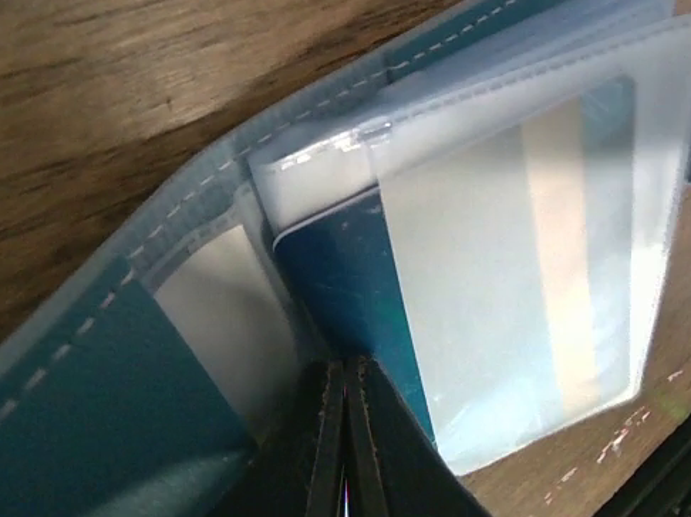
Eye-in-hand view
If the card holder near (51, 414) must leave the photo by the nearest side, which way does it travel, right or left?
left
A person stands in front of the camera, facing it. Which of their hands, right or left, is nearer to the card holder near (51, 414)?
right
